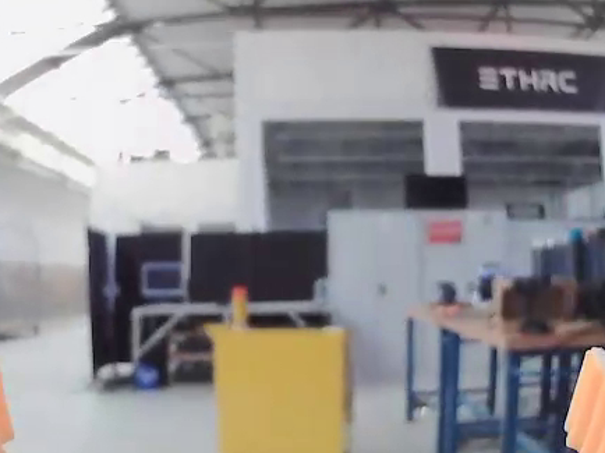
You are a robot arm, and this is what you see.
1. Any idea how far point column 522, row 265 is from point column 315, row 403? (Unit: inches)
146.6 in
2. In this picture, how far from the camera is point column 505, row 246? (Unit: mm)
6856 mm
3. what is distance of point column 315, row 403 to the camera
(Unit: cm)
366.0 cm
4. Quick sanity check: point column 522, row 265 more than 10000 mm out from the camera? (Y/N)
N
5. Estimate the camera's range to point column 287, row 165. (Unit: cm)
759.8 cm
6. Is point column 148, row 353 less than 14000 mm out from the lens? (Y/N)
Y
